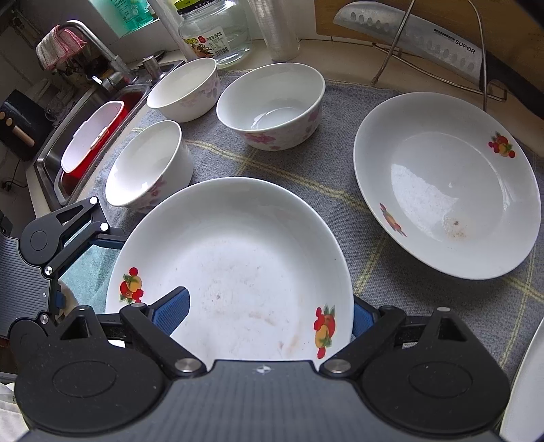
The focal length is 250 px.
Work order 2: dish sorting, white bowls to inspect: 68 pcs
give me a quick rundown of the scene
A black gripper is reaching over a kitchen counter with a grey cloth laid on it, holding white plates or bowls with small fruit prints and a few white cups. A large knife, a wire rack and a glass jar sit toward the back. There's a sink with a tap off to the upper left.

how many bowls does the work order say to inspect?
The work order says 68 pcs.

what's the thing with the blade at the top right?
a large kitchen knife

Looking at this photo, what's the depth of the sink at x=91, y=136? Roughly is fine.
The depth is 51 centimeters.

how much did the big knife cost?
Can't tell the knife's price from a photo.

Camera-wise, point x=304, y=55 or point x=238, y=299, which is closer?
I'd say point x=238, y=299.

